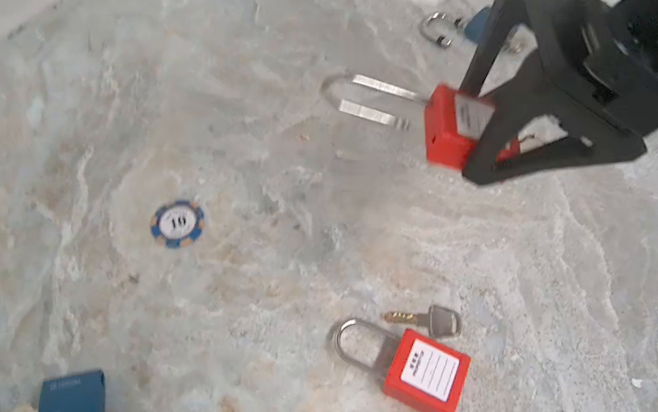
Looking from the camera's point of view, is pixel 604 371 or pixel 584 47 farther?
pixel 604 371

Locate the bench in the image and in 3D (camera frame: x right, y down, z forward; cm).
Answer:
[643, 350], at (21.7, 9.3, 37.0)

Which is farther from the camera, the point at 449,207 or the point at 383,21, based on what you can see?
the point at 383,21

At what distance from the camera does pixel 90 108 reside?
49.2 cm

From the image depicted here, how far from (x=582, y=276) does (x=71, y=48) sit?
19.68 inches

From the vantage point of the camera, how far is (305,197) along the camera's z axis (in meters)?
0.438

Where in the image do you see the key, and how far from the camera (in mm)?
[424,321], 379 mm

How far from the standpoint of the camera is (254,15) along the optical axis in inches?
22.41

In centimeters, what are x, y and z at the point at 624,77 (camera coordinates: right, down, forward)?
(10.9, -4.4, 19.6)

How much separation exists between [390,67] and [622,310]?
0.286 metres

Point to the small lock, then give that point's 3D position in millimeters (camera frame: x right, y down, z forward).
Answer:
(424,380), at (60, 100, 336)

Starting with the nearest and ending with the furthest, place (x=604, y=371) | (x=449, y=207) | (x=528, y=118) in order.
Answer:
1. (x=528, y=118)
2. (x=604, y=371)
3. (x=449, y=207)

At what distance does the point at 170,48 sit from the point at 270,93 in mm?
118

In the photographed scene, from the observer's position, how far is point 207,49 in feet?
1.764

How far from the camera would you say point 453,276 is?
1.312ft

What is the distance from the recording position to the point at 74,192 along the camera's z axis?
0.440m

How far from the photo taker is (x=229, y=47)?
0.540 metres

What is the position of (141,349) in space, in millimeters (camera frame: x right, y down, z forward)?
(-124, 88, 368)

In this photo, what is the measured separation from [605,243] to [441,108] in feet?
0.747

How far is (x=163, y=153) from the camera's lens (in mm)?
463
